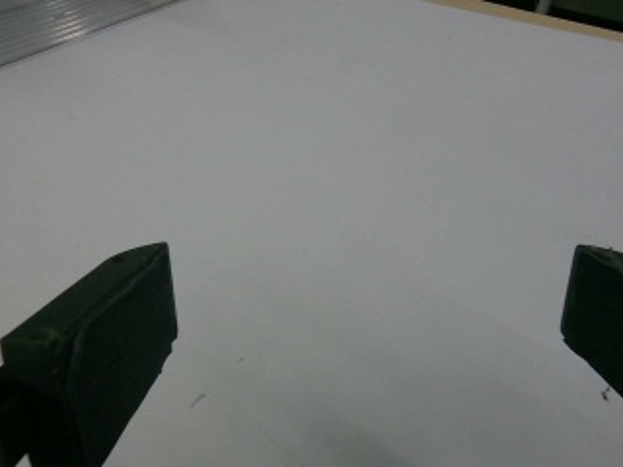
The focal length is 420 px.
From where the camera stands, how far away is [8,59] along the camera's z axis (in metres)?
0.31

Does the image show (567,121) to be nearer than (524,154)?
No

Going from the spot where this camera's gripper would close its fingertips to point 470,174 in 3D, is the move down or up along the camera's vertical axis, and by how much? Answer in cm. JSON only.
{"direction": "up", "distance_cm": 4.0}

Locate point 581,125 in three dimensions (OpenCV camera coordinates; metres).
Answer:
(0.164, -0.065, 0.248)

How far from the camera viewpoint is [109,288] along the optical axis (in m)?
0.07

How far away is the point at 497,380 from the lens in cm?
14.7

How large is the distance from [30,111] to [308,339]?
0.23 metres

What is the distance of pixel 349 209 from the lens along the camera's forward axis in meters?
0.20

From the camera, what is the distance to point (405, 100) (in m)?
0.27

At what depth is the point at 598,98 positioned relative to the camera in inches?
10.55

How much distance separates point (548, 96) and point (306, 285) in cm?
21.5

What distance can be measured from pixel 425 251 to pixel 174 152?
0.479 feet

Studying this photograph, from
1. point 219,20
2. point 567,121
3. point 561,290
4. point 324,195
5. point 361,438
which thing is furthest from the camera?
point 219,20

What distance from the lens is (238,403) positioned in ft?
0.47

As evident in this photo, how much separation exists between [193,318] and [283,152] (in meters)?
0.11

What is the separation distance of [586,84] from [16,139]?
362 millimetres

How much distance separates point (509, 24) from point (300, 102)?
21.1 cm

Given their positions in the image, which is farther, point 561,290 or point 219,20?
point 219,20

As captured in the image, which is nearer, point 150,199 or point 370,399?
point 370,399

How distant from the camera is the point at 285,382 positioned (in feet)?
0.49

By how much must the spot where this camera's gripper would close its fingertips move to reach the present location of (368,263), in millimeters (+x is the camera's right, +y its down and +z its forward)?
(11, 5, 71)

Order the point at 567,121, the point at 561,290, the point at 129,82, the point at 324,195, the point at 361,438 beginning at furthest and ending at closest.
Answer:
the point at 129,82
the point at 567,121
the point at 324,195
the point at 561,290
the point at 361,438

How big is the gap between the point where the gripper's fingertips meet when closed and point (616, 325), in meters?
0.06

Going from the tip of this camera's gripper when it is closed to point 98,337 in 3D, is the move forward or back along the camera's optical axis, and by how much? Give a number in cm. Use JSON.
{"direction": "back", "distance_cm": 4.8}

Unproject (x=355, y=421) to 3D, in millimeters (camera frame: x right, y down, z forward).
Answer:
(15, 62, 139)

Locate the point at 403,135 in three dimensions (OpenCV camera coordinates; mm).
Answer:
(54, -57, 245)

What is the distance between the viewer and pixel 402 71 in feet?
0.97
